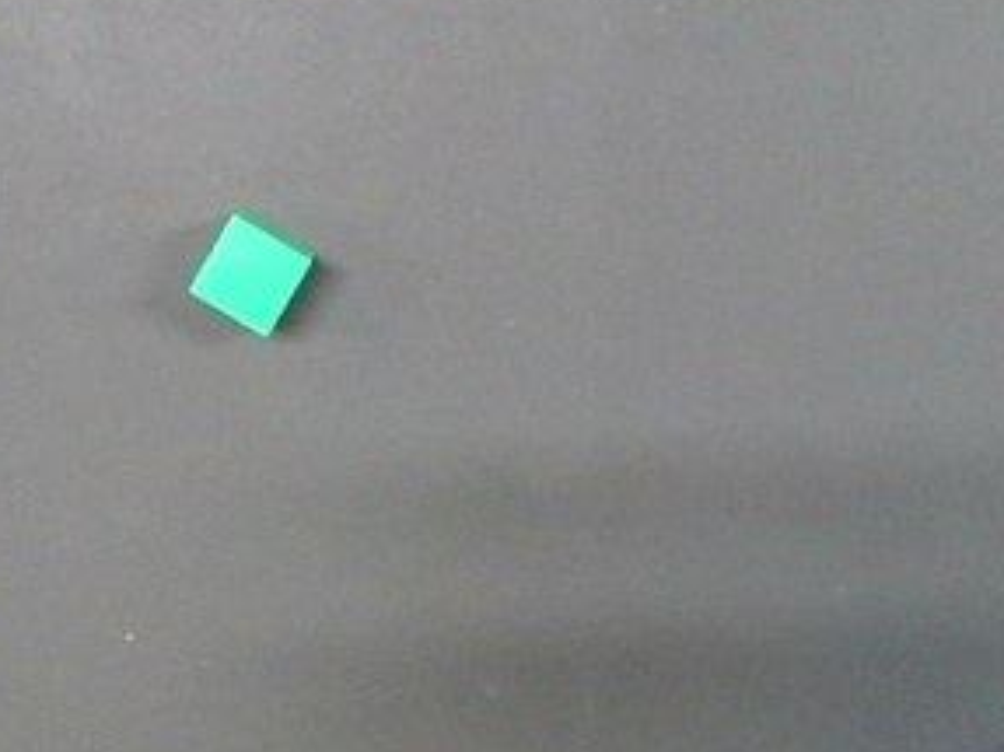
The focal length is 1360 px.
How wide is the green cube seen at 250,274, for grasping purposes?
About 3.9 cm.

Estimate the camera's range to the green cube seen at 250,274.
About 53.9 cm.

